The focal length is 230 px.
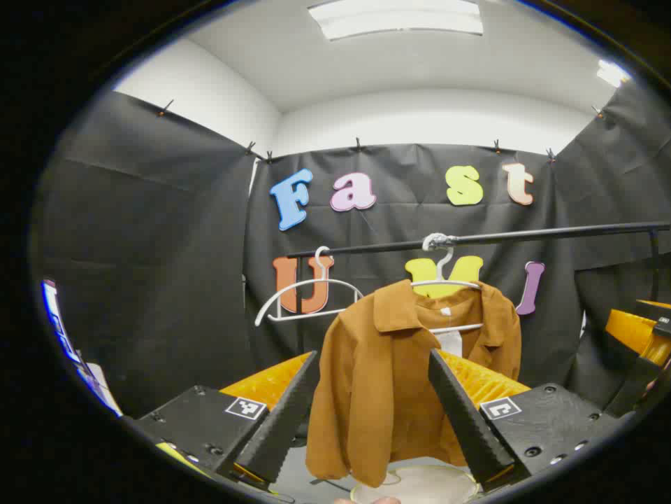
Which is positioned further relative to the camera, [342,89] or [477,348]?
[342,89]

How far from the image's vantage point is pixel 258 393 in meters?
0.08

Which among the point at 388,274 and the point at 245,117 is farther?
the point at 245,117

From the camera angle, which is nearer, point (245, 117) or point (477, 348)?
point (477, 348)

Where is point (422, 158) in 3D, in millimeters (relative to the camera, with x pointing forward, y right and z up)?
(938, 401, 521)

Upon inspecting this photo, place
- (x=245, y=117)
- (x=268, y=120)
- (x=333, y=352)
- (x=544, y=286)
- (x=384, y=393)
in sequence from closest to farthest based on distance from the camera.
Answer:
(x=384, y=393), (x=333, y=352), (x=544, y=286), (x=245, y=117), (x=268, y=120)

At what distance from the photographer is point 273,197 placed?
1.21 metres

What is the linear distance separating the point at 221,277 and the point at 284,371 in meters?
1.01

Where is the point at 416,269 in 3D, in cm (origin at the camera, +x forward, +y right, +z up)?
(85.6, 32.7, -7.9)

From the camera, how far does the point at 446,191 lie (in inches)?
34.35

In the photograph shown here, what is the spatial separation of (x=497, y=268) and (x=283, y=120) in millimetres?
2898

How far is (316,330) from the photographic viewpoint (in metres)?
0.95

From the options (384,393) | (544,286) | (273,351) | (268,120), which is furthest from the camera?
(268,120)

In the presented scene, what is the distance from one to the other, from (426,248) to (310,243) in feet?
2.54

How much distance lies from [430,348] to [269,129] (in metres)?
2.84

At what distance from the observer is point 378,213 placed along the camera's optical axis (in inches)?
38.21

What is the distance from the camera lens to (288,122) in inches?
90.45

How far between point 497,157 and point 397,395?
3.881ft

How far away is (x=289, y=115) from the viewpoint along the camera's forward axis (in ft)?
7.67

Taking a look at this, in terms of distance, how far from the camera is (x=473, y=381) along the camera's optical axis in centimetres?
8.2

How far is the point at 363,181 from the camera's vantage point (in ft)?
3.40

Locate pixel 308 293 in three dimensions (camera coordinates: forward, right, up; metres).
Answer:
(0.988, -0.125, -0.210)

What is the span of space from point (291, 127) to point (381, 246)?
2.54 m
